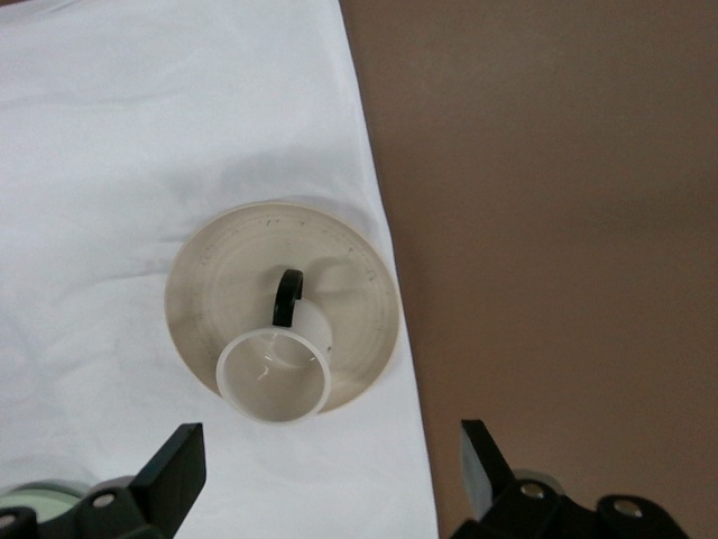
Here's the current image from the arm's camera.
camera range to the mug at pixel (x=272, y=376): 445 millimetres.
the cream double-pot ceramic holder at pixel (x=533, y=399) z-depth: Cream double-pot ceramic holder not visible.
